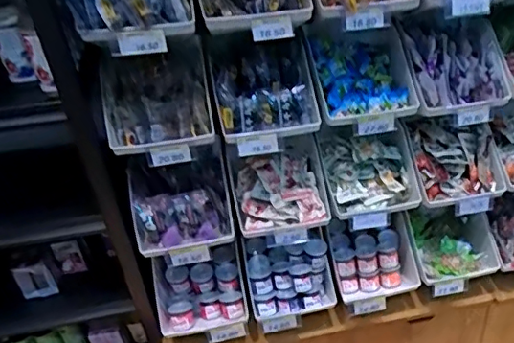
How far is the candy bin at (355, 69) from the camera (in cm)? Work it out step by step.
Opposite edges: (312, 75), (411, 75)
Actual size ≈ 22.6 cm
Size in the image = 411 − 312 = 99 px
Focal length ≈ 550 px
Distance from the camera = focal length × actual size / size in the image = 550 × 22.6 / 99 = 125.6 cm
